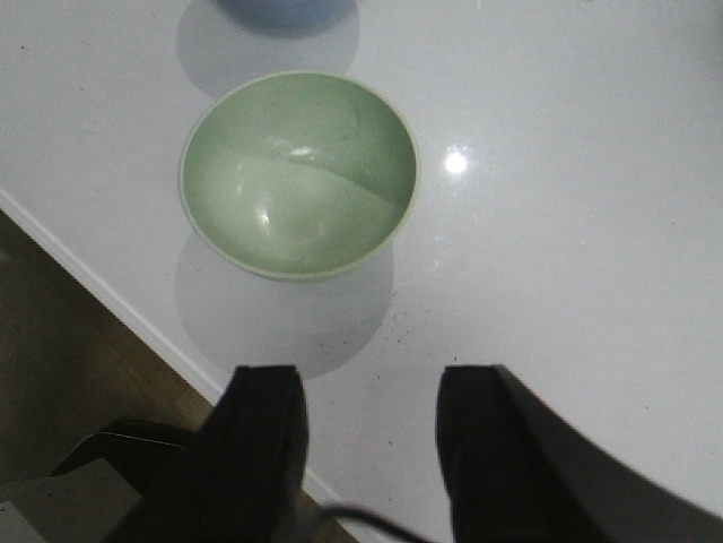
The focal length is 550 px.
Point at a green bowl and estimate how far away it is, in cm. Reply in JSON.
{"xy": [297, 174], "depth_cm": 35.8}
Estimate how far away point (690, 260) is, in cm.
35.6
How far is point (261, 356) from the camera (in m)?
0.331
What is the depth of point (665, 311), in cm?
34.4
